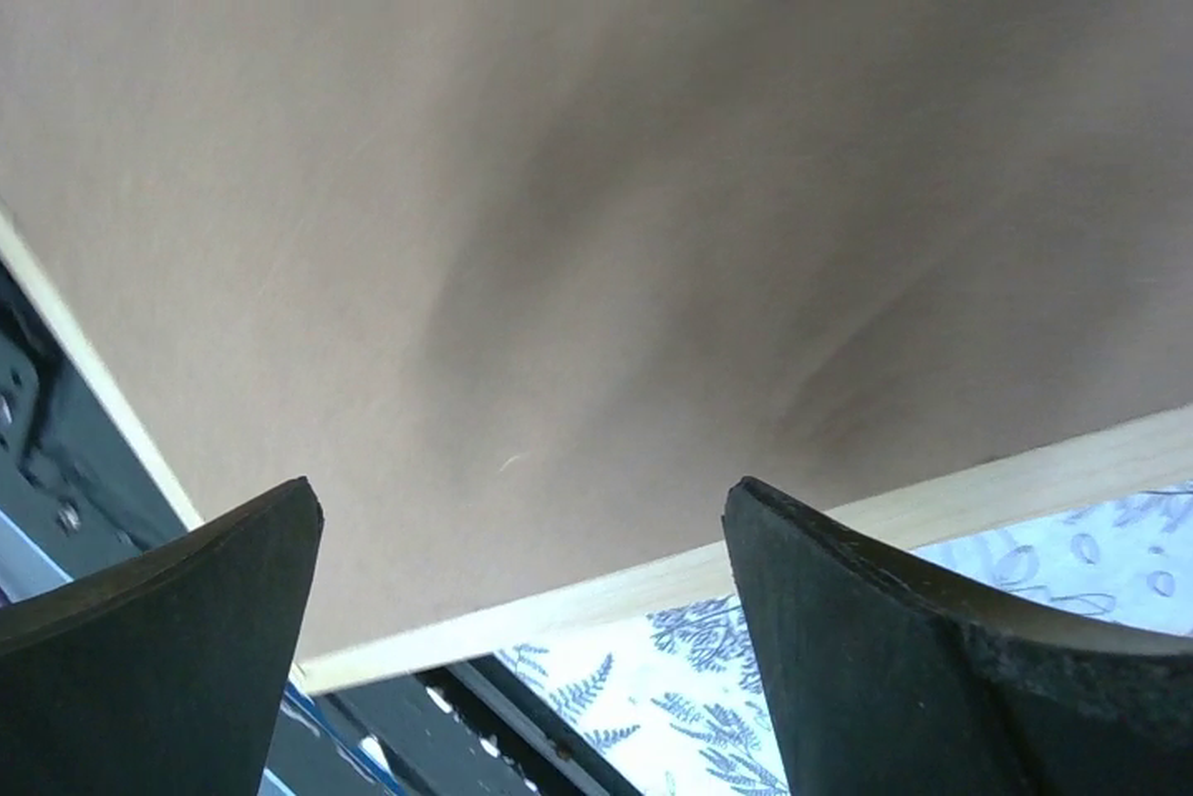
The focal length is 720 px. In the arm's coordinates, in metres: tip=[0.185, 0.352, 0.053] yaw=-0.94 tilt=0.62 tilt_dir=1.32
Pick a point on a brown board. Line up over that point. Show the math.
Brown board: pixel (519, 264)
Where the gripper would land: (577, 430)
Error right in the picture: about -0.015 m
Error up in the picture: about 0.041 m
Picture right, in the arm's axes = (cos(yaw), sin(yaw)) = (cos(-0.94), sin(-0.94)) = (0.590, -0.808)
Picture up, in the arm's axes = (-sin(yaw), cos(yaw)) = (0.808, 0.590)
Move = error right * picture right + error up * picture up = -0.015 * (0.590, -0.808) + 0.041 * (0.808, 0.590) = (0.024, 0.036) m
New position = tip + move = (0.185, 0.352) + (0.024, 0.036) = (0.209, 0.388) m
Length of the move = sqrt(0.024^2 + 0.036^2) = 0.043 m
Lined up to begin with (within 0.02 m)? 0.043 >= 0.02, so no
